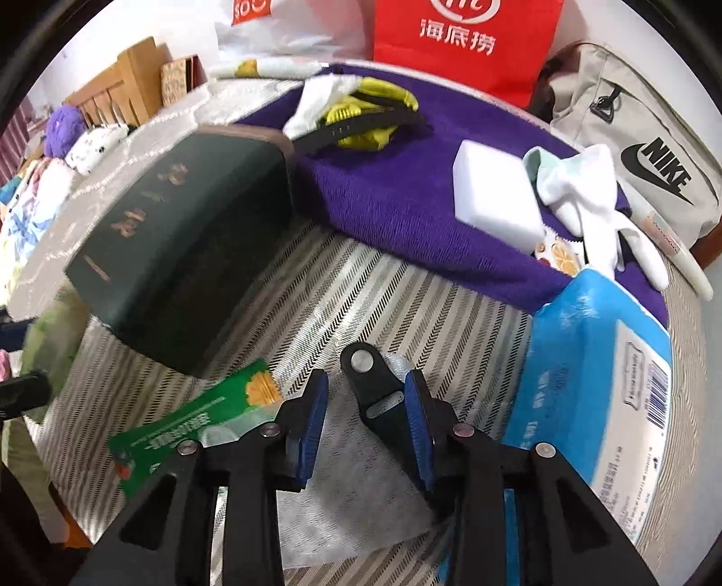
**For this image, determine the depth of the crumpled white tissue at (320, 99).**
17.0 cm.

**Is the white non-woven sheet at (356, 509) nearer to the camera than the white sponge block at (496, 198), or the other way round?**
The white non-woven sheet.

**Is the point at (219, 483) nearer to the camera than the point at (536, 208), or the other way round?**
The point at (219, 483).

**Looking at this photo, what's the depth of the point at (228, 217)?**
10.2 cm.

**The white sponge block at (496, 198) from the white non-woven sheet at (356, 509), distance?**
17.9 cm.

